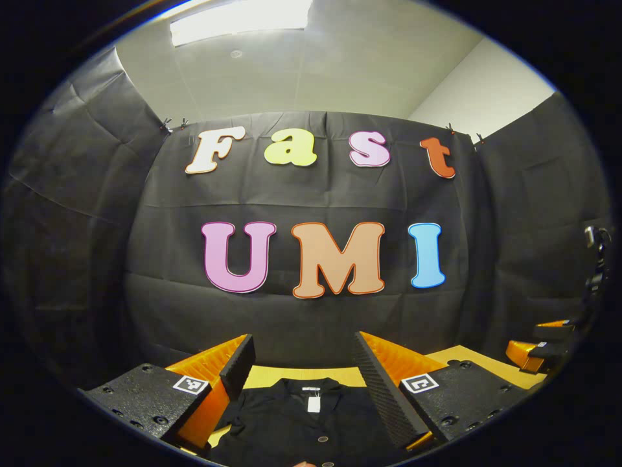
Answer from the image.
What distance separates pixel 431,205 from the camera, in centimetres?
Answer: 72.6cm.
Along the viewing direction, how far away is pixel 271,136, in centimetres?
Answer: 86.0cm.
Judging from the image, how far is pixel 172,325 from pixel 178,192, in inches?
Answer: Close to 25.8in.
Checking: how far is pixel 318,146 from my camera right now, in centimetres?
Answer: That's 82.8cm.
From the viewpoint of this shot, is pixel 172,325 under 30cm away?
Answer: No
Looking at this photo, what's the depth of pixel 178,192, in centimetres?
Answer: Looks like 77.7cm.
